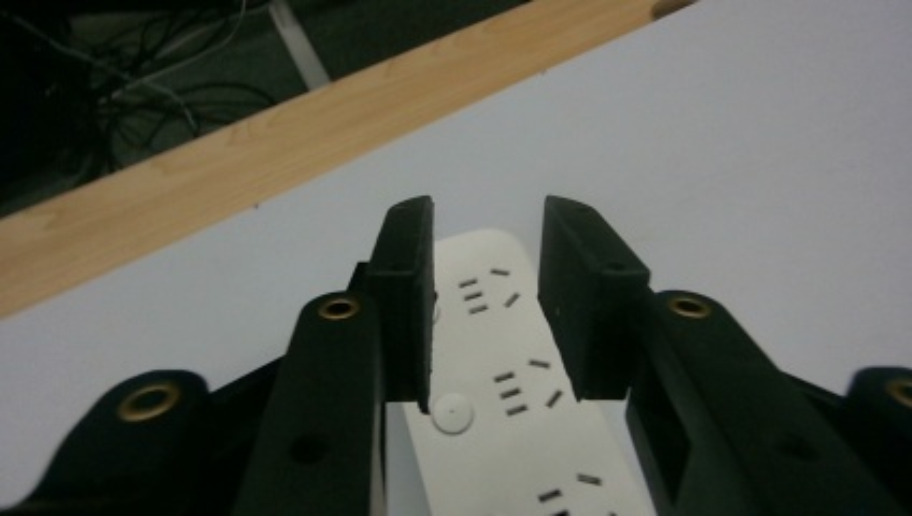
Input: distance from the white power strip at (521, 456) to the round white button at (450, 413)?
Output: 3 centimetres
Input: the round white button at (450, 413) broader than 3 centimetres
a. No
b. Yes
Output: a
